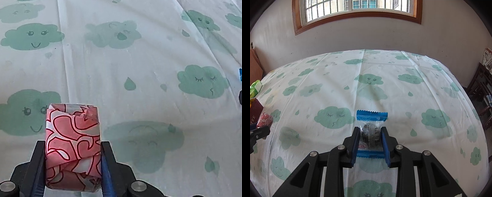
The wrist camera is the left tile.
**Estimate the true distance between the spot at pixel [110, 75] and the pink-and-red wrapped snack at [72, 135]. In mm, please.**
The distance is about 103 millimetres.

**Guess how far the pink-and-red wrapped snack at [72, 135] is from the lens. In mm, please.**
101 millimetres, roughly.

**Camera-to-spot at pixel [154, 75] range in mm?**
Roughly 205 millimetres.

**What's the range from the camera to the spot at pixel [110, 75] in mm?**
The depth is 194 millimetres.

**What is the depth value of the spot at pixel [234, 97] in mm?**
Roughly 216 millimetres.

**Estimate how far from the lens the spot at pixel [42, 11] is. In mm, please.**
Around 227 millimetres.

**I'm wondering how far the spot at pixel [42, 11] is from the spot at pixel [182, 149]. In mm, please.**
Roughly 219 millimetres in a straight line.

